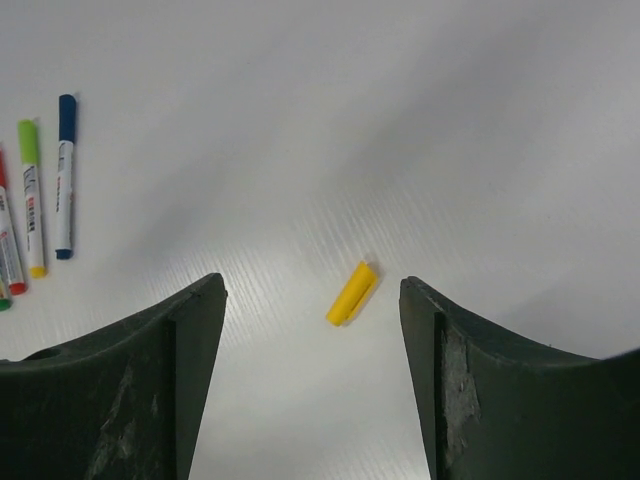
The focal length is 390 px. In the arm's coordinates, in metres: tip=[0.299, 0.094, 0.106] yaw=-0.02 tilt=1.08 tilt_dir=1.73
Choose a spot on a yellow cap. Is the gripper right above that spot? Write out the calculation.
Yellow cap: pixel (363, 280)
Going straight down, the gripper lands at: (372, 290)
Gap right in the picture ≈ -0.004 m
Gap up in the picture ≈ 0.006 m
Picture right, in the arm's axes = (cos(yaw), sin(yaw)) = (cos(-0.02), sin(-0.02)) = (1.000, -0.020)
Picture up, in the arm's axes = (-sin(yaw), cos(yaw)) = (0.020, 1.000)
Move = gap right * picture right + gap up * picture up = -0.004 * (1.000, -0.020) + 0.006 * (0.020, 1.000) = (-0.004, 0.006) m
New position = tip + move = (0.299, 0.094) + (-0.004, 0.006) = (0.295, 0.100) m
Length of the move = sqrt((-0.004)^2 + 0.006^2) = 0.007 m
Lined up (within 0.02 m)? 0.007 < 0.02, so yes
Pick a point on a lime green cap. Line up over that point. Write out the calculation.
Lime green cap: pixel (27, 130)
Going straight down, the gripper lands at: (372, 290)
Gap right in the picture ≈ -0.300 m
Gap up in the picture ≈ 0.140 m
Picture right, in the arm's axes = (cos(yaw), sin(yaw)) = (cos(-0.02), sin(-0.02)) = (1.000, -0.020)
Picture up, in the arm's axes = (-sin(yaw), cos(yaw)) = (0.020, 1.000)
Move = gap right * picture right + gap up * picture up = -0.300 * (1.000, -0.020) + 0.140 * (0.020, 1.000) = (-0.297, 0.146) m
New position = tip + move = (0.299, 0.094) + (-0.297, 0.146) = (0.002, 0.240) m
Length of the move = sqrt((-0.297)^2 + 0.146^2) = 0.331 m
Lined up already (within 0.02 m)? 0.331 >= 0.02, so no
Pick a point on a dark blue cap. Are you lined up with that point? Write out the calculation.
Dark blue cap: pixel (67, 100)
Going straight down, the gripper lands at: (372, 290)
Gap right in the picture ≈ -0.257 m
Gap up in the picture ≈ 0.161 m
Picture right, in the arm's axes = (cos(yaw), sin(yaw)) = (cos(-0.02), sin(-0.02)) = (1.000, -0.020)
Picture up, in the arm's axes = (-sin(yaw), cos(yaw)) = (0.020, 1.000)
Move = gap right * picture right + gap up * picture up = -0.257 * (1.000, -0.020) + 0.161 * (0.020, 1.000) = (-0.254, 0.166) m
New position = tip + move = (0.299, 0.094) + (-0.254, 0.166) = (0.045, 0.260) m
Length of the move = sqrt((-0.254)^2 + 0.166^2) = 0.303 m
Lined up (within 0.02 m)? 0.303 >= 0.02, so no
